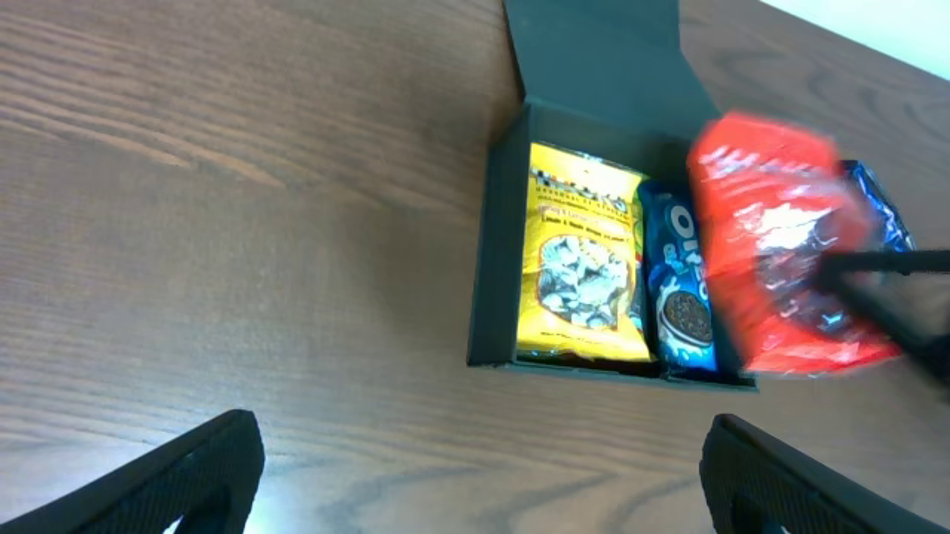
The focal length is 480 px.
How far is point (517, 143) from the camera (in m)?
0.347
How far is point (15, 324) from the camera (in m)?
0.282
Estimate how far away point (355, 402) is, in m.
0.333
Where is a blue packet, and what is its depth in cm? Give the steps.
Position in the image: (674, 261)
Opposite edges: (661, 182), (689, 368)
Apparent span = sqrt((689 - 661)^2 + (368 - 182)^2) = 188 px
Physical span ≈ 15.9 cm
Depth = focal length * physical span / apparent span = 480 * 15.9 / 188 = 40.6 cm
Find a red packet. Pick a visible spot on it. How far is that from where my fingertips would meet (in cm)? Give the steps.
Where the fingertips would meet: at (473, 437), depth ≈ 9.5 cm
Red packet: at (780, 212), depth ≈ 26.8 cm
Ahead = object depth - fingertip depth = 26.8 - 9.5 = 17.3 cm
Right of the fingertips ≈ 16.9 cm
Down from the fingertips ≈ -6.4 cm
Distance = sqrt(ahead^2 + right^2 + down^2) = sqrt(17.3^2 + 16.9^2 + (-6.4)^2) = 25.0 cm
